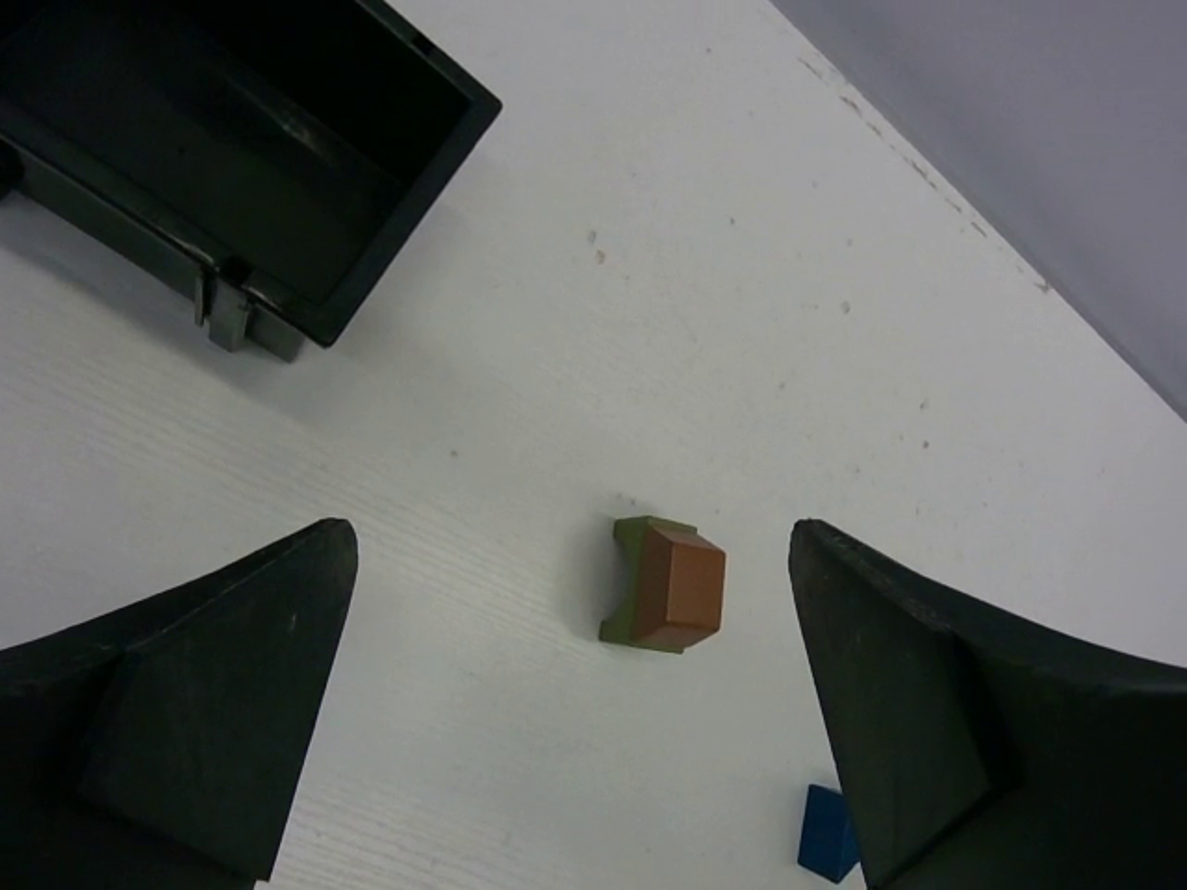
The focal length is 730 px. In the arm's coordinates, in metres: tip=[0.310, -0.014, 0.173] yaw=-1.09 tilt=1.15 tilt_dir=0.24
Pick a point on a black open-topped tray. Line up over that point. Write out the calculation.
Black open-topped tray: pixel (256, 149)
Spot straight below the gripper: (381, 600)
Gap right in the picture ≈ -0.067 m
Gap up in the picture ≈ 0.183 m
Picture right, in the arm's axes = (cos(yaw), sin(yaw)) = (cos(-1.09), sin(-1.09)) = (0.462, -0.887)
Picture up, in the arm's axes = (-sin(yaw), cos(yaw)) = (0.887, 0.462)
Move = gap right × picture right + gap up × picture up = -0.067 × (0.462, -0.887) + 0.183 × (0.887, 0.462) = (0.131, 0.144) m
Goal = tip + move = (0.310, -0.014) + (0.131, 0.144) = (0.441, 0.130) m
Length of the move = √(0.131² + 0.144²) = 0.195 m
Lined up already (within 0.02 m)? 0.195 ≥ 0.02, so no
